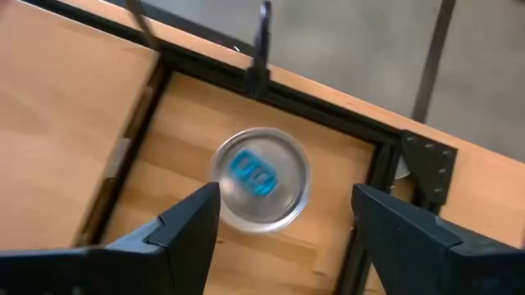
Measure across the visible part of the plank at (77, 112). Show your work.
Real size ≈ 17.6 cm
Edge pixels: (77, 23), (77, 230)
Size in the image = 230 - 23 = 207 px
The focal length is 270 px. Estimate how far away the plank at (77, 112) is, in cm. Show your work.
Distance from the camera = focal length × real size / size in the image = 270 × 17.6 / 207 = 23.0 cm
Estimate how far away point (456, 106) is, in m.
1.250
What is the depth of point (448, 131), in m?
1.224
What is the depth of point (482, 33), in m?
1.339
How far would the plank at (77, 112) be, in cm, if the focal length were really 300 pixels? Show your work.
Distance from the camera = focal length × real size / size in the image = 300 × 17.6 / 207 = 25.5 cm
